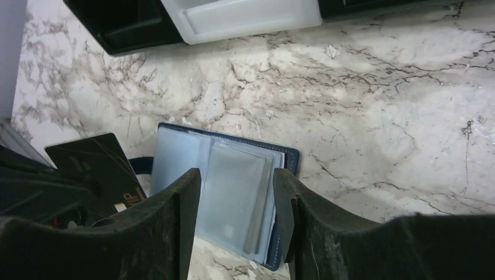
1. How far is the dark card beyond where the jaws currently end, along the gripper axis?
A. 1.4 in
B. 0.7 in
A.
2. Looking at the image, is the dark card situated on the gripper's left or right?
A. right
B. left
B.
